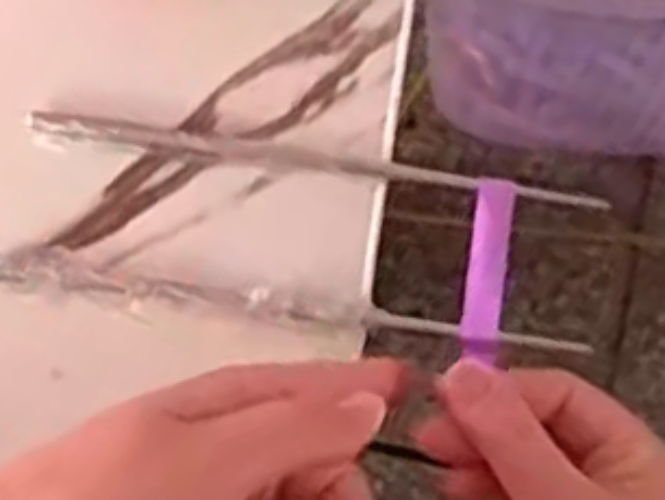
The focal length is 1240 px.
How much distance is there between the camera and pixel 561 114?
0.79 meters

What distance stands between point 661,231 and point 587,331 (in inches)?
5.02

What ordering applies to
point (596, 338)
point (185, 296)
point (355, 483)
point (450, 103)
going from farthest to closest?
point (596, 338) > point (450, 103) > point (185, 296) > point (355, 483)

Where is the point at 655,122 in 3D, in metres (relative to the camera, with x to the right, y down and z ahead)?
(0.204, -0.080, 0.781)

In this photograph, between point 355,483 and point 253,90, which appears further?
point 253,90

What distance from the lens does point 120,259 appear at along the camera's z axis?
38.2 cm

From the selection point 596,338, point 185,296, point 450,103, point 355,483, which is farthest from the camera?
point 596,338

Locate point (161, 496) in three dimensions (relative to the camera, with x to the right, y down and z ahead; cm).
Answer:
(-3.9, 5.7, 28.4)

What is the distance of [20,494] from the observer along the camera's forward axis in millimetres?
275

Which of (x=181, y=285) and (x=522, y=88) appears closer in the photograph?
(x=181, y=285)

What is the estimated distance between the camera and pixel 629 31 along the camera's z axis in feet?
2.55

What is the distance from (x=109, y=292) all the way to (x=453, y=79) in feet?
1.48

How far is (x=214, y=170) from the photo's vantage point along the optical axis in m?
0.39

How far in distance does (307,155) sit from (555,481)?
0.13 m

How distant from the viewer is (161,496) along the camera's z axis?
28.4cm

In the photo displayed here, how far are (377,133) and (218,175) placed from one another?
53 mm

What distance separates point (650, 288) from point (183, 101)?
81.8 cm

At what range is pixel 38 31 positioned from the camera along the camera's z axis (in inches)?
16.01

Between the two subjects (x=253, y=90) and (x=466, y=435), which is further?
(x=253, y=90)

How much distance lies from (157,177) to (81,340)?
57mm

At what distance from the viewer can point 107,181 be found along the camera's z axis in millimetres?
392

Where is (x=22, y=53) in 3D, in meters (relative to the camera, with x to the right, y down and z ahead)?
(-0.101, -0.064, 0.404)

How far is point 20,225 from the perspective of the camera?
38.5 centimetres
